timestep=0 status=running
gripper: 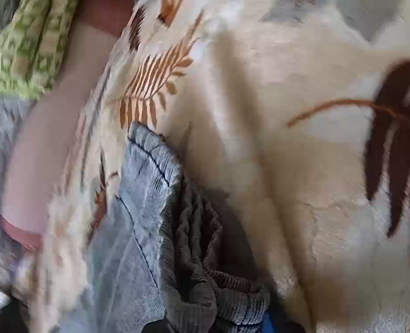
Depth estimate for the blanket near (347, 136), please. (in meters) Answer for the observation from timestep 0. It's about 0.106 m away.
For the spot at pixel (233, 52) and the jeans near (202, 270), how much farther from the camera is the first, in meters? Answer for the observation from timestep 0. The gap is 0.074 m.
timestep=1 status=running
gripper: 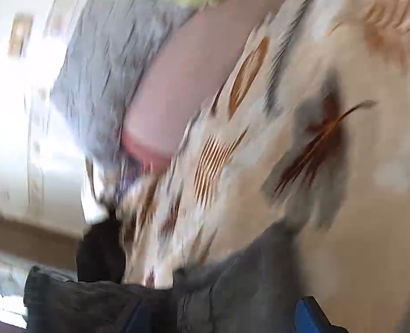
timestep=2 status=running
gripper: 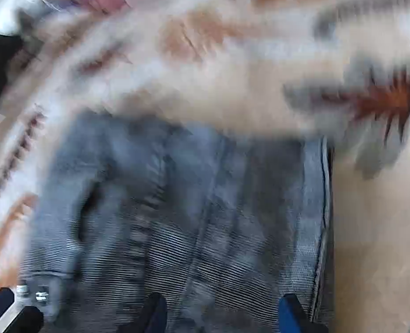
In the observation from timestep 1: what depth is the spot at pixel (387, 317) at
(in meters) It's roughly 0.119 m from the lens.
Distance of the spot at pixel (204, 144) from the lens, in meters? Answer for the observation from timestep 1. It's about 0.549 m away.
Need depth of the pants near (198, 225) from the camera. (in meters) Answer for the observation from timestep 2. It's roughly 0.140 m from the lens.
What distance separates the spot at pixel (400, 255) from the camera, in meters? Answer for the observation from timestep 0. It's about 0.078 m away.
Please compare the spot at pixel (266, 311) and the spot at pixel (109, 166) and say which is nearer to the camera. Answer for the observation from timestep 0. That would be the spot at pixel (266, 311).
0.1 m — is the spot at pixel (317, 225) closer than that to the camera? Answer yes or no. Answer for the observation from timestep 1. No
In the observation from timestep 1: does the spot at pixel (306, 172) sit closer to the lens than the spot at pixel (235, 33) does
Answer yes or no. Yes
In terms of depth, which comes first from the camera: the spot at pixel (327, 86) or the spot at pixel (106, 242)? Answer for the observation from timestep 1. Should be the spot at pixel (327, 86).
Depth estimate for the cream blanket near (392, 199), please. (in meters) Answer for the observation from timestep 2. Close to 0.155 m.
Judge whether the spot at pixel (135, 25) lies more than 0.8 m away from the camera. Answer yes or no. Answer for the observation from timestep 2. No
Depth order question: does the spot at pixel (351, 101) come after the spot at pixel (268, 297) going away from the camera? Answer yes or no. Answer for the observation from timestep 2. Yes
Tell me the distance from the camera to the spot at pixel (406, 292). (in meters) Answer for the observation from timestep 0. Approximately 0.071 m.
